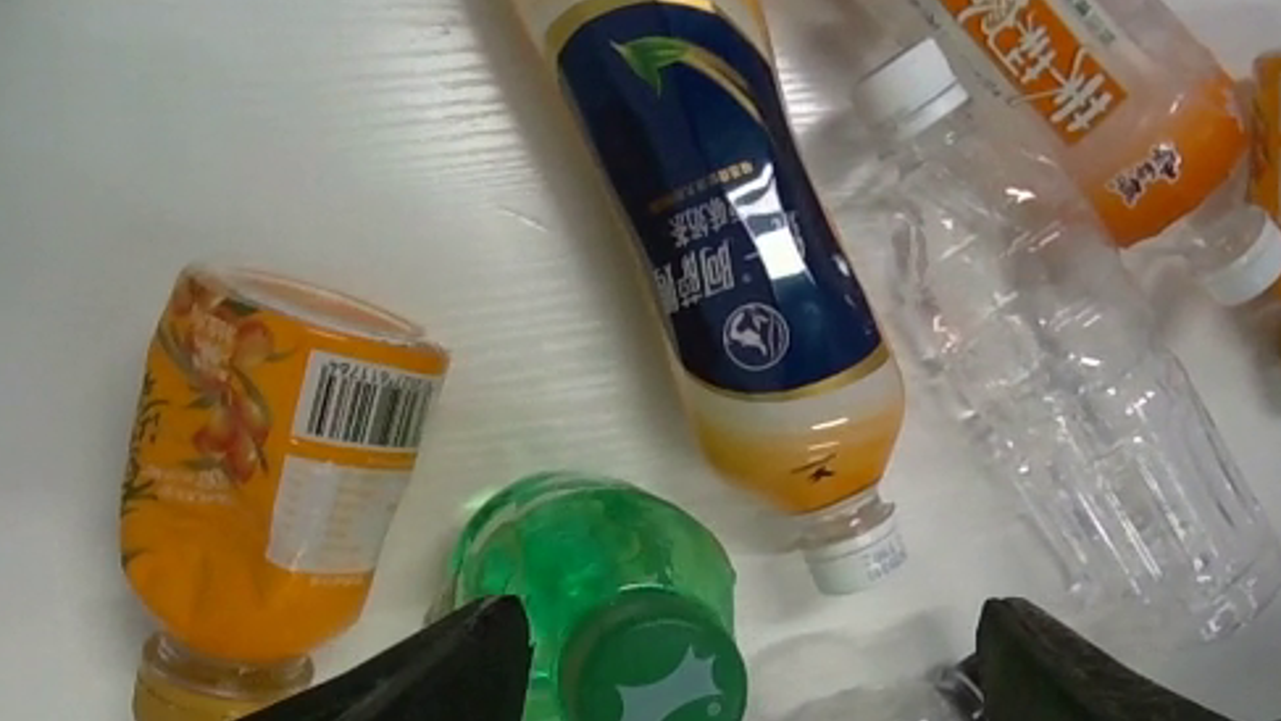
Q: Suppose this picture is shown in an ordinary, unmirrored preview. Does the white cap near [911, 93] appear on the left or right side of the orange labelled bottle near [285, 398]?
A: right
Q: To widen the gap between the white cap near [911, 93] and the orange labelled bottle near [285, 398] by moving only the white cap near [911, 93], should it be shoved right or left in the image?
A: right
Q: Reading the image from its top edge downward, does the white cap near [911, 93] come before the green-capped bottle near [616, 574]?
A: yes
